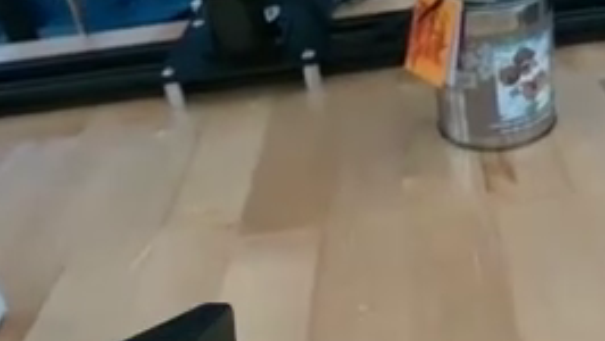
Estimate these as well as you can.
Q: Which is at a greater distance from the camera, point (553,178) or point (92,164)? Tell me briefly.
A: Of point (553,178) and point (92,164), the more distant from the viewpoint is point (92,164).
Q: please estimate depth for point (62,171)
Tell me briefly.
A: From the viewpoint of this photo, point (62,171) is 0.538 metres away.
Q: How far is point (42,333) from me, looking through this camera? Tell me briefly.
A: The distance from the camera to point (42,333) is 0.385 metres.
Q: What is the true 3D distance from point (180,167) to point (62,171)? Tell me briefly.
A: Between point (180,167) and point (62,171), the distance is 0.087 metres.
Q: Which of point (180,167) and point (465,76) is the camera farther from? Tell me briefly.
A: Of the pair point (180,167) and point (465,76), the one farther out is point (180,167).
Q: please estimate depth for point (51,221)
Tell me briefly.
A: Point (51,221) has a depth from the camera of 0.480 metres.
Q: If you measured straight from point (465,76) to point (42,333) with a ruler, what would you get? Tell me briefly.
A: A string stretched from point (465,76) to point (42,333) would measure 0.266 metres.
